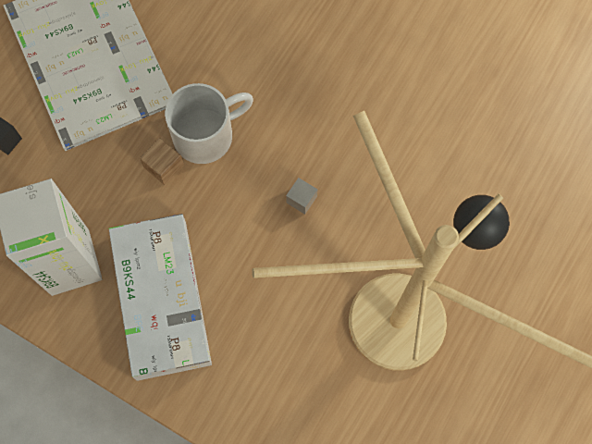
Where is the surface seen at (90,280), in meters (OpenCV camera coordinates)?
(-0.256, 0.073, 1.146)

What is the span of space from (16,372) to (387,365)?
3.614ft

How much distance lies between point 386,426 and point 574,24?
0.611m

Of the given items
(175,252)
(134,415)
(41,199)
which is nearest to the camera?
(41,199)

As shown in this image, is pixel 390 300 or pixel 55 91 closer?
pixel 390 300

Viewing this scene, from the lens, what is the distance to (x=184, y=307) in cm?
111.2

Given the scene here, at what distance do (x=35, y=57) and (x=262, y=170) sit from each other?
13.61 inches

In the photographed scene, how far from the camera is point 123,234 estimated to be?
3.734ft

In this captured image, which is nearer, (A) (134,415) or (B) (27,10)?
(B) (27,10)

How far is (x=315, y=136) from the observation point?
1.220m

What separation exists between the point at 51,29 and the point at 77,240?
365 millimetres

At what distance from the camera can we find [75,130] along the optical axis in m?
1.211

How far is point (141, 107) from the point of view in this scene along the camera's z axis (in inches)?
48.07

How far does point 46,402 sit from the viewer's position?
193.4cm

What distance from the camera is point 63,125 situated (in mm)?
1213

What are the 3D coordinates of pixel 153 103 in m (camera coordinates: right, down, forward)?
(-0.190, -0.158, 1.223)

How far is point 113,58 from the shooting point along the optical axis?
1242mm
